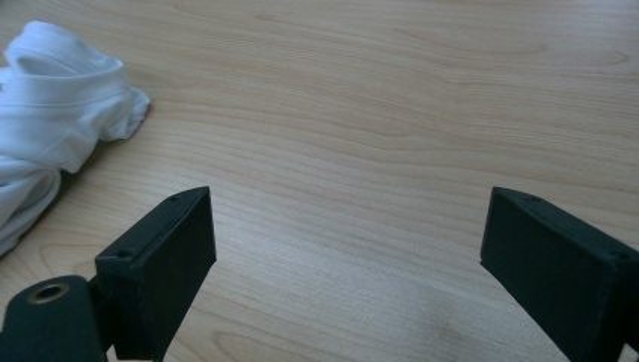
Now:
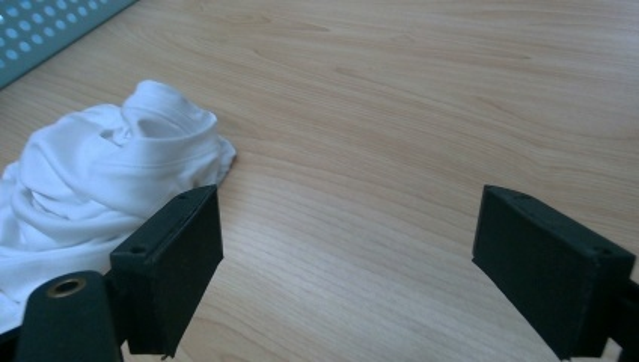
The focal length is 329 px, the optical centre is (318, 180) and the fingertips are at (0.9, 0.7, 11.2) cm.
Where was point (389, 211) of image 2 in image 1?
[305, 140]
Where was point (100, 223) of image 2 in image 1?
out of view
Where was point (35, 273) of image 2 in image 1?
out of view
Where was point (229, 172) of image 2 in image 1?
[144, 121]
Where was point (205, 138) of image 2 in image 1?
[107, 81]
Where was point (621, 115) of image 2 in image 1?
[526, 32]
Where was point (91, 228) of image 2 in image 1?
out of view
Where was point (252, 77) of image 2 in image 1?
[170, 31]
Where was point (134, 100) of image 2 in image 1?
[19, 41]
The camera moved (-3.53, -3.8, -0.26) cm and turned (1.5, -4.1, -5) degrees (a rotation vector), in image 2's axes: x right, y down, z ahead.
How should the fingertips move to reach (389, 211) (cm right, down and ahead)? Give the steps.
Same point in image 1: (305, 140)
Lens distortion: small
With the camera's turn undone = (305, 140) rotated by (-1.5, 4.1, 5) degrees = (332, 149)
Shift in y = 149 - 211 = -62 px
Pixels from centre = 149 - 180 = -31 px
Depth = (focal length × move down - pixels from centre × move ahead) / shift = (329 × (-3.8) - (-31) × (-0.26)) / (-62) = (-1250.2 - 8.06) / (-62) = -1258.26 / (-62) = 20.3 cm
Right of the camera = (x - centre x) × depth / focal length = (389 - 318) × 20.3 / 329 = 4.4 cm
Down from the camera = (y - centre y) × depth / focal length = (211 - 180) × 20.3 / 329 = 1.9 cm
Offset = (right, down, depth) - fingertips = (4.4, 1.9, 20.3) - (0.9, 0.7, 11.2) = (3.5, 1.2, 9.1) cm
Would closing now pinch that exact spot? no
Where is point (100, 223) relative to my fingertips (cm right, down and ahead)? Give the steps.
Same point in image 1: out of view, so can't triangulate
Depth ≈ 17.4 cm
Right of the camera ≈ -11.7 cm
Down from the camera ≈ 2.3 cm
Offset = (right, down, depth) - fingertips = (-11.7, 2.3, 17.4) - (0.9, 0.7, 11.2) = (-12.6, 1.6, 6.2) cm
Would closing now pinch that exact spot? no
